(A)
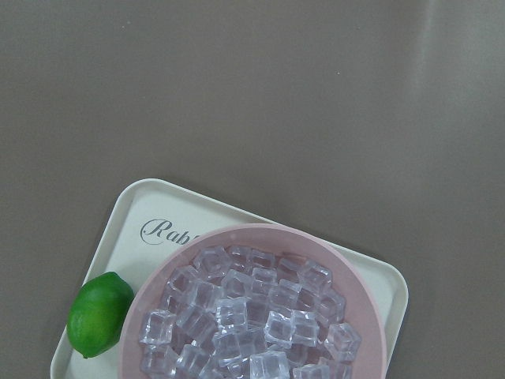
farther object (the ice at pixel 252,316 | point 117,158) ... point 117,158
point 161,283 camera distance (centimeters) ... 28.6
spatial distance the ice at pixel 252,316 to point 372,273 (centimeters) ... 14.5
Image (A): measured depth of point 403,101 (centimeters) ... 40.0
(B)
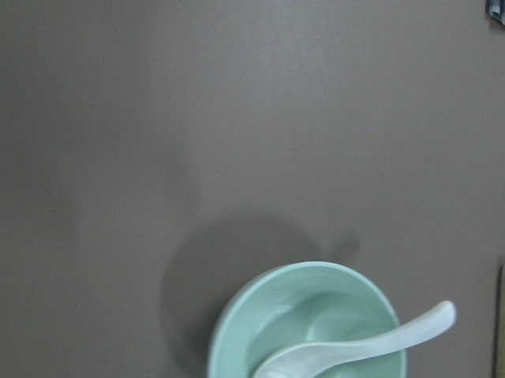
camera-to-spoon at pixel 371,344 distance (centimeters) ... 24.6
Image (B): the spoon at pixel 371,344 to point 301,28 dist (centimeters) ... 24.1
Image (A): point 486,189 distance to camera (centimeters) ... 40.3
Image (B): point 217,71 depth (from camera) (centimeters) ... 27.0
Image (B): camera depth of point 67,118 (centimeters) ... 24.0
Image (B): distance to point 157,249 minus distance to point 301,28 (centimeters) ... -3.9
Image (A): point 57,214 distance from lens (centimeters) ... 35.5
